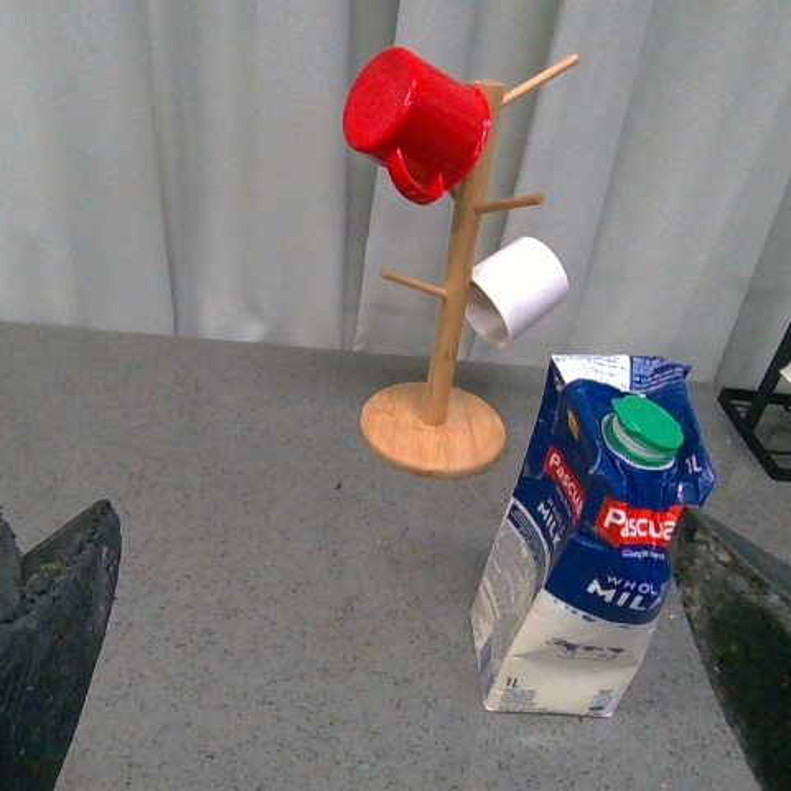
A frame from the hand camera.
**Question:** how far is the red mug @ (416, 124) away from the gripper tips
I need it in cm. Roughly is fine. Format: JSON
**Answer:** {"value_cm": 36}

